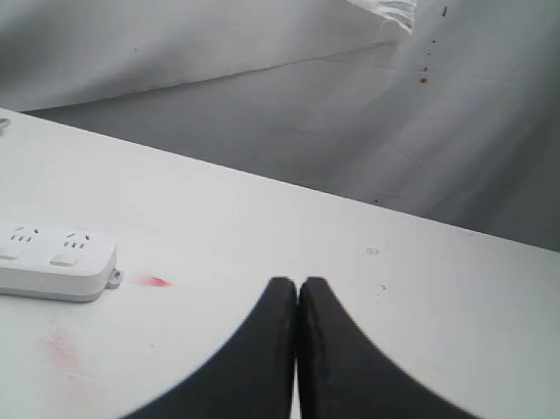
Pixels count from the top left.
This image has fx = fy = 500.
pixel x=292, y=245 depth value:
56.8cm
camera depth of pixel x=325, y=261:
55.4cm
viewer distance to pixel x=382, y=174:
98.8cm
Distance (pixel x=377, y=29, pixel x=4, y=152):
61.0cm
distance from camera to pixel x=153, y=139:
98.8cm
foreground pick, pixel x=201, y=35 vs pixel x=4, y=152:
Pixel x=4, y=152
